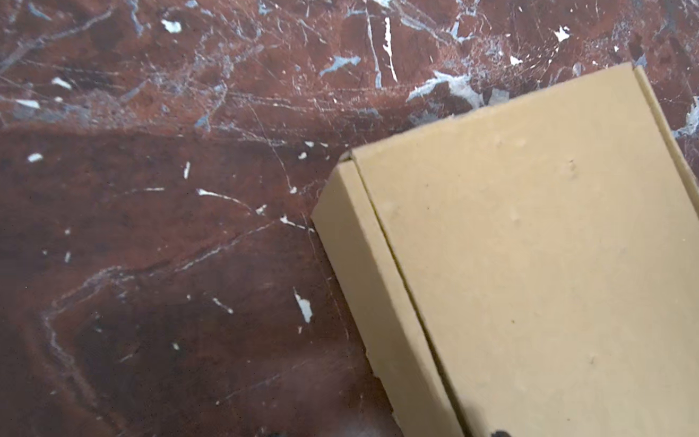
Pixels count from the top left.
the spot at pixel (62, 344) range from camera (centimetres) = 11.6
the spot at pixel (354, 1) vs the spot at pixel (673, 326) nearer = spot at pixel (673, 326)
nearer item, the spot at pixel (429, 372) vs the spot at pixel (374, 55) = spot at pixel (429, 372)
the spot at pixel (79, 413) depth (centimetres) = 11.2
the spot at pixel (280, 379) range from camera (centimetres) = 12.8
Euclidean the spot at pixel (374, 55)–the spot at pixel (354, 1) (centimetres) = 2.7
